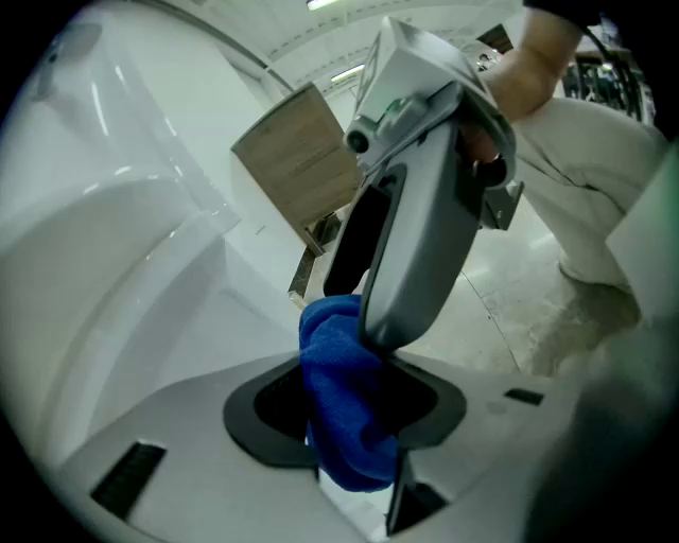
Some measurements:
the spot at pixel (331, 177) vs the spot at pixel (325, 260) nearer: The spot at pixel (331, 177).
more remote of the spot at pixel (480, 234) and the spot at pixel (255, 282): The spot at pixel (480, 234).
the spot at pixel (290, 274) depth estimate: 69.8 centimetres.
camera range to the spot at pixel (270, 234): 66.5 centimetres.
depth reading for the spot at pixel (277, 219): 74.6 centimetres.
